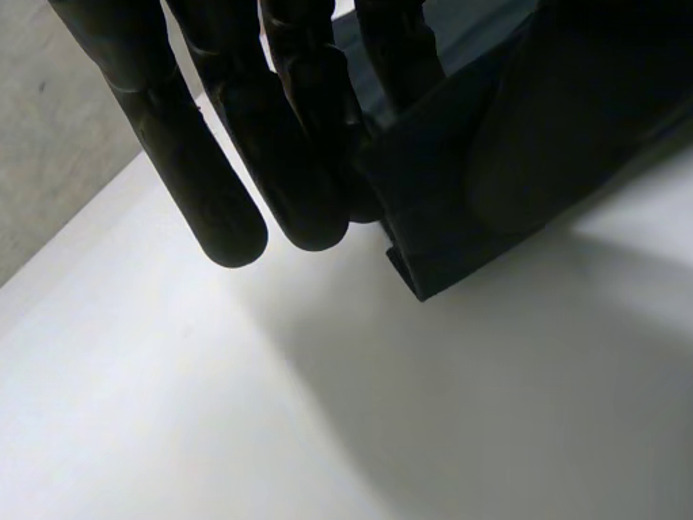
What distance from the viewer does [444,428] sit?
0.392ft

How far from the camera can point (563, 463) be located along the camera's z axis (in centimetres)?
9.9

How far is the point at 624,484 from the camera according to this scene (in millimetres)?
91

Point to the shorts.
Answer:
(429, 200)

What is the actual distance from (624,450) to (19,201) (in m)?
0.568

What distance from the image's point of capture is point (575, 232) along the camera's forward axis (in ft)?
0.437

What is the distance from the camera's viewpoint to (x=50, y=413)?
0.248m

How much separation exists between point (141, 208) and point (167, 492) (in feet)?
0.892

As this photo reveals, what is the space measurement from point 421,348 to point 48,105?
19.87 inches

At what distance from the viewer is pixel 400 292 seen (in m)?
0.158

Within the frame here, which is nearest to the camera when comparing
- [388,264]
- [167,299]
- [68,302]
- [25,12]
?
[388,264]

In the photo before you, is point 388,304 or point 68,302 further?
point 68,302

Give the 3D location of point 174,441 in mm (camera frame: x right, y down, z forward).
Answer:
(-56, 59, 176)

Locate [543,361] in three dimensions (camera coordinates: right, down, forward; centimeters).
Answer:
(4.4, 2.3, 11.6)

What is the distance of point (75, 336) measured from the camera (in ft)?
0.975

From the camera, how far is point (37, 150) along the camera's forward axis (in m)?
0.515

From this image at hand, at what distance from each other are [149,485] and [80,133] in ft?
1.489

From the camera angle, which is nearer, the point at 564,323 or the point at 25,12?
the point at 564,323
